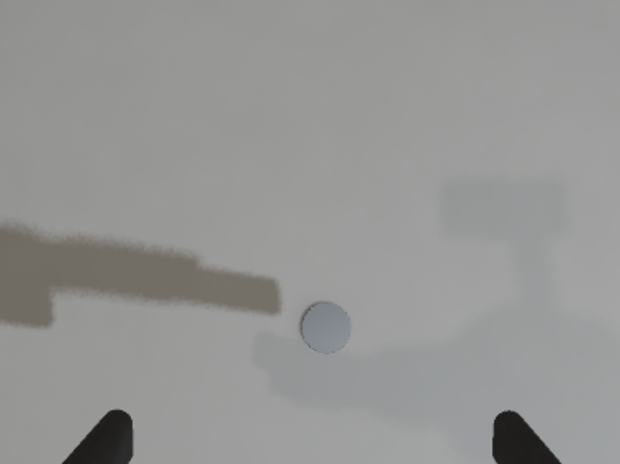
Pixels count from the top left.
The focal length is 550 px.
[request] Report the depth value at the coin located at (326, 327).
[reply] ~23.6 cm
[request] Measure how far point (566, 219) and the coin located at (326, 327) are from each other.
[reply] ~13.2 cm
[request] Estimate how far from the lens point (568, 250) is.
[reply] ~26.3 cm
